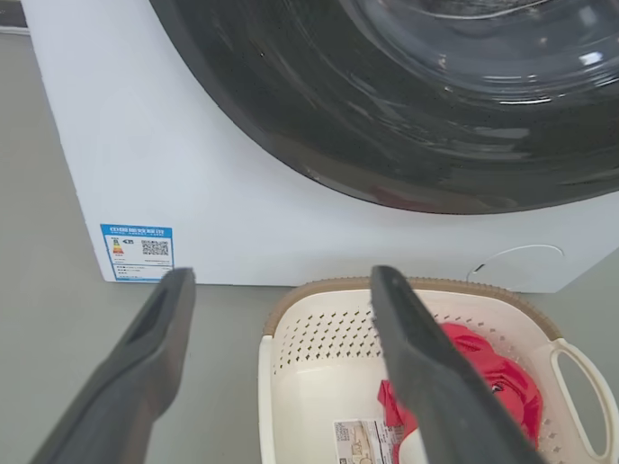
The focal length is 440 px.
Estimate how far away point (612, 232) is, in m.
0.488
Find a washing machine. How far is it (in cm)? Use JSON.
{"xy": [428, 90], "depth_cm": 30.9}
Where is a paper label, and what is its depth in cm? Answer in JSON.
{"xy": [368, 438], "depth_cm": 46.1}
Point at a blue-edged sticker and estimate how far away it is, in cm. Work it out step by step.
Pixel: (140, 245)
Edge pixels: (107, 252), (173, 255)
Size in pixels = sqrt((173 - 107)**2 + (255 - 252)**2) = 66 px
Physical size ~ 7.1 cm
Distance = focal length * physical size / size in pixels = 440 * 7.1 / 66 = 47.3 cm
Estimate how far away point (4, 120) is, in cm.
64.8
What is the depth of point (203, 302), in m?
0.528
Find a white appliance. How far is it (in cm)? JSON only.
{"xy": [172, 173], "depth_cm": 37.6}
